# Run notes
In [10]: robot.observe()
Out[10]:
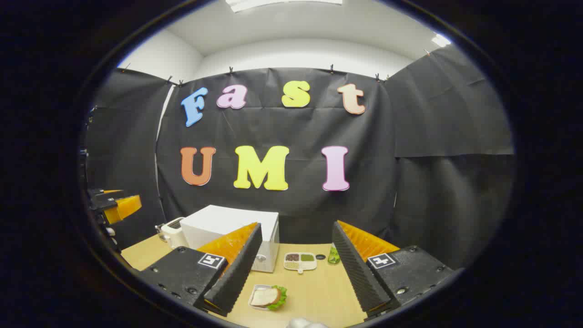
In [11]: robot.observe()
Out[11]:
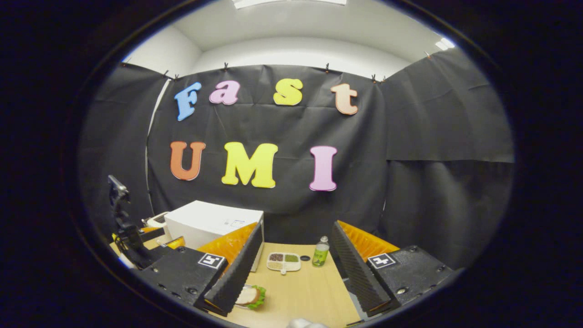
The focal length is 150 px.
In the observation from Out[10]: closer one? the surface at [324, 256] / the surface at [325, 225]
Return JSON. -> {"value": "surface at [324, 256]"}
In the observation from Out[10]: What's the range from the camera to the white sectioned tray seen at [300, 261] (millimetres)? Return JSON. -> {"value_mm": 581}
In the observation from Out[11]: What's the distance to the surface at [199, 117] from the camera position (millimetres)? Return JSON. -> {"value_mm": 816}
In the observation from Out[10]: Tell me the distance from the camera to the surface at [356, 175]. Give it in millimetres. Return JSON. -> {"value_mm": 865}
